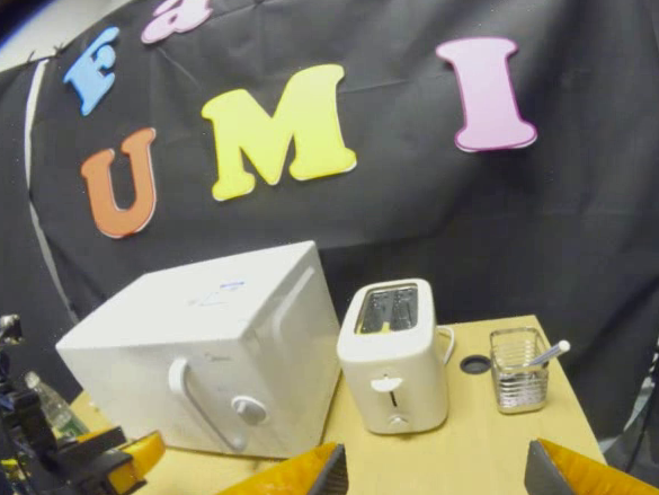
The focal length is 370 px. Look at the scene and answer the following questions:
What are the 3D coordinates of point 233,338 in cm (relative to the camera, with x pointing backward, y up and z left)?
(-35.4, -10.1, 10.3)

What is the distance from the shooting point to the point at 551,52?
1.841ft

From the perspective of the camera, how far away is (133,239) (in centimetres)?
95.2

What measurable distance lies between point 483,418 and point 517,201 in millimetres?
504

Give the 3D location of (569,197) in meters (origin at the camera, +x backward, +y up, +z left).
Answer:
(-0.634, 0.144, -0.492)

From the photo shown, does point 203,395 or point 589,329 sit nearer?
point 203,395

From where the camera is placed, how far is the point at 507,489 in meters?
0.28

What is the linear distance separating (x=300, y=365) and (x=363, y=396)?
0.323ft

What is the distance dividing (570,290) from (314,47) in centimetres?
88.7

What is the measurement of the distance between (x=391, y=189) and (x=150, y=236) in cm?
67.7

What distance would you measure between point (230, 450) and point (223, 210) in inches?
25.27

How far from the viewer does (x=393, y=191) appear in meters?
0.75

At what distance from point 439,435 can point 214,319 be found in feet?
1.12

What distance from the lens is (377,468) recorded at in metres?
0.38

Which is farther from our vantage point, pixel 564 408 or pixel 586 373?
pixel 586 373

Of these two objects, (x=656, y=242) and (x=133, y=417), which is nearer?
(x=133, y=417)

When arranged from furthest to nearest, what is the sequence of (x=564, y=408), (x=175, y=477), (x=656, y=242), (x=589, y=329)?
(x=589, y=329)
(x=656, y=242)
(x=175, y=477)
(x=564, y=408)

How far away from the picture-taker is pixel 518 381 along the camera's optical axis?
0.39 m

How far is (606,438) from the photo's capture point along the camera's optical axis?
2.510ft

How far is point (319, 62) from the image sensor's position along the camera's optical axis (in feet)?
2.43

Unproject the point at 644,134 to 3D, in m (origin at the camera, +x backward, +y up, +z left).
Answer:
(-0.530, 0.338, -0.649)

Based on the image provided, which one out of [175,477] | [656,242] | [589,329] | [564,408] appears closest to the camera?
[564,408]

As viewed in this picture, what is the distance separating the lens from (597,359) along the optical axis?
2.304 feet
